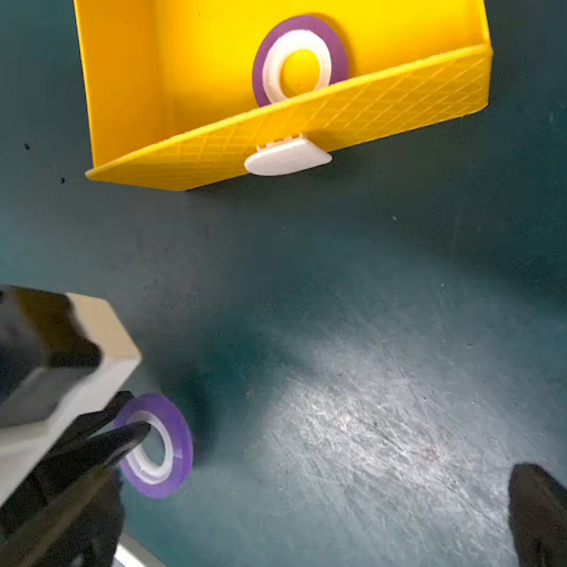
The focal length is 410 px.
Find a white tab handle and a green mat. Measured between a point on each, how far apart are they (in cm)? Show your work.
White tab handle: at (288, 158), depth ≈ 19.5 cm
Green mat: at (532, 283), depth ≈ 18.7 cm
Difference across the image ≈ 12.4 cm
Depth difference = 19.5 - 18.7 = 0.8 cm
Distance = sqrt(difference across the image^2 + depth difference^2) = sqrt(12.4^2 + 0.8^2) = 12.4 cm
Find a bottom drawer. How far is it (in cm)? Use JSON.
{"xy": [340, 112], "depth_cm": 17.1}
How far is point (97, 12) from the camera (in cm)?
21.8
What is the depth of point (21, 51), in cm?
32.2
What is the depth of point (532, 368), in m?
0.19
